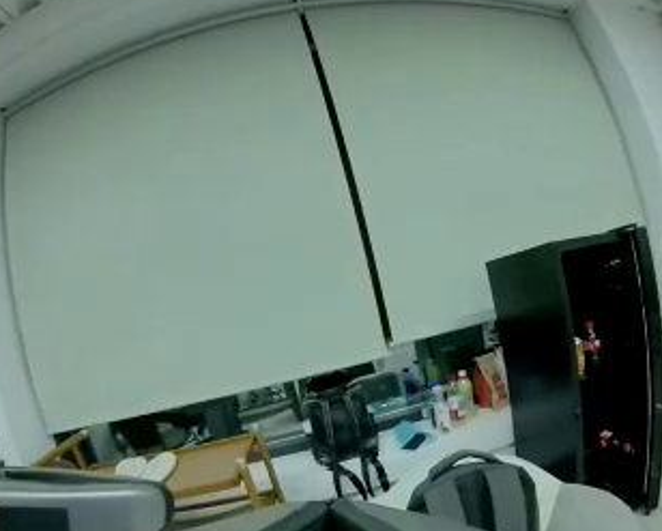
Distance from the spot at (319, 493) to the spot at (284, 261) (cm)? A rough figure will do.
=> ~95cm.
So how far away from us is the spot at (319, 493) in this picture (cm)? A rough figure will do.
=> ~103cm.
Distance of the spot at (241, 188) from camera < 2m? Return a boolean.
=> True
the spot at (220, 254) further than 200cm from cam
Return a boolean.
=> False
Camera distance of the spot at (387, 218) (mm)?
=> ~1417mm.
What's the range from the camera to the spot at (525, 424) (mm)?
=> ~992mm.
